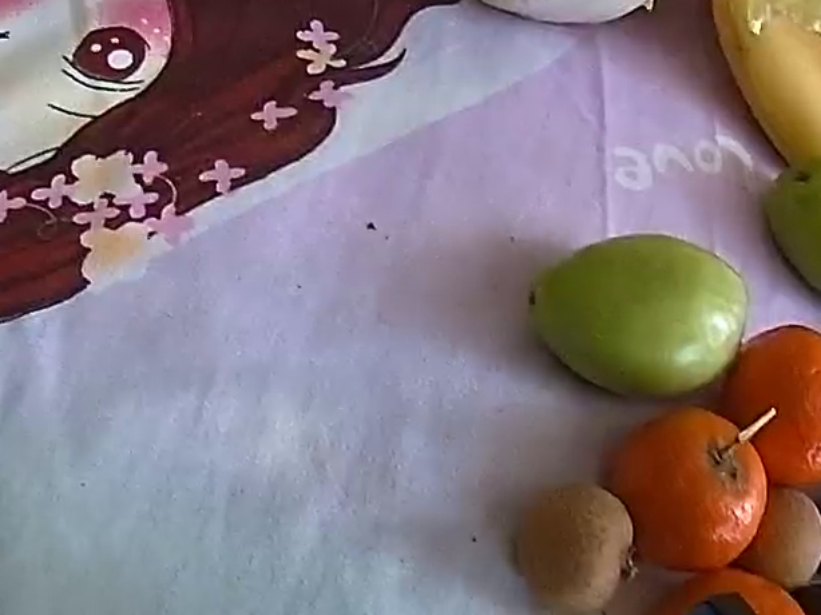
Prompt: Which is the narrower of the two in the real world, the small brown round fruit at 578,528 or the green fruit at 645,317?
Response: the small brown round fruit

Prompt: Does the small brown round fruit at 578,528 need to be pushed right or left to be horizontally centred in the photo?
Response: left

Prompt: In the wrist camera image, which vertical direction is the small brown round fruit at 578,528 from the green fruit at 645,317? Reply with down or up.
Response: down

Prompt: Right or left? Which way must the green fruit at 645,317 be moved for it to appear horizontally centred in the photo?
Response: left

